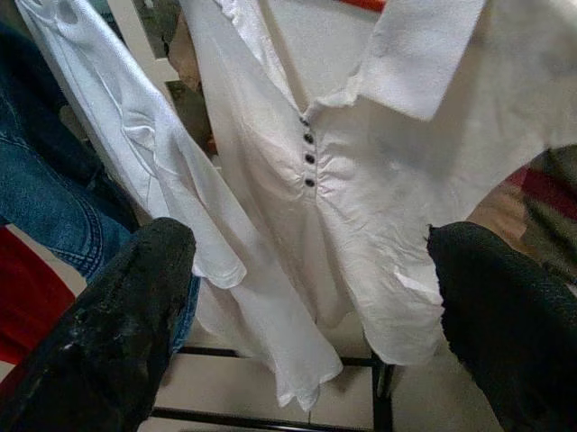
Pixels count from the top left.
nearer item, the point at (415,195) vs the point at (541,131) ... The point at (541,131)
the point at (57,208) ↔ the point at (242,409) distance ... 27.5 inches
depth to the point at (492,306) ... 2.9 inches
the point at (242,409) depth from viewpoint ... 32.4 inches
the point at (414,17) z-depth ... 5.8 inches
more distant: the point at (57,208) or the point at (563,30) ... The point at (57,208)
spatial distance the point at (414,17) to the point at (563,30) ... 2.0 inches
